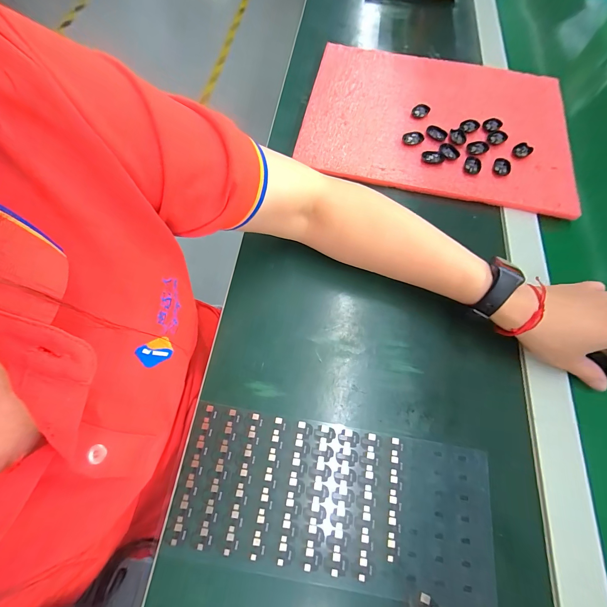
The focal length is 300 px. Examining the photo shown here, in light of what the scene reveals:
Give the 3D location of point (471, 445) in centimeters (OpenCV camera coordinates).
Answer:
(14.7, 12.5, 26.6)

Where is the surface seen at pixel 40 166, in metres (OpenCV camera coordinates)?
(-0.122, -0.064, 0.141)

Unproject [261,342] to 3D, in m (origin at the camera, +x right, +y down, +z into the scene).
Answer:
(-0.041, 0.038, 0.296)

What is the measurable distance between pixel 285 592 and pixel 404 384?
18.6 centimetres

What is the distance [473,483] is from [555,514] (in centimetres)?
7.0

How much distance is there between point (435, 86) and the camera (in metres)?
0.429

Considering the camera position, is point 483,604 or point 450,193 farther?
point 450,193

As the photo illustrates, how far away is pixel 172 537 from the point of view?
0.766 ft

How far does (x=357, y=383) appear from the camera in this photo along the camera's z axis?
284 millimetres

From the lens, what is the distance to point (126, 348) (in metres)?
0.206

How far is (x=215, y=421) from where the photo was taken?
0.267m

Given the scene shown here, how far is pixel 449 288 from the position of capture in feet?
0.905

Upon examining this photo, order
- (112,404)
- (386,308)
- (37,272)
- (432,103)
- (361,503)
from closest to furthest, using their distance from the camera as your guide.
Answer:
(37,272)
(112,404)
(361,503)
(386,308)
(432,103)

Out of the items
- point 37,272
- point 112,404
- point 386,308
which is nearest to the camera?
point 37,272

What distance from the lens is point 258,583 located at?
0.738 feet

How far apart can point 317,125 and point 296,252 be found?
0.200 m

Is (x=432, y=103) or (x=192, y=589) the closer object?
(x=192, y=589)

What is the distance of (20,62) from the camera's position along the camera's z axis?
5.16 inches

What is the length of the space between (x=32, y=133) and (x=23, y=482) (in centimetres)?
16.9

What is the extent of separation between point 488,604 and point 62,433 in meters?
0.313

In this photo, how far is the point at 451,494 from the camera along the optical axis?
25.0cm

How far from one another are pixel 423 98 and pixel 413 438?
1.424 ft

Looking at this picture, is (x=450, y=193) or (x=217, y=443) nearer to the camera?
(x=217, y=443)
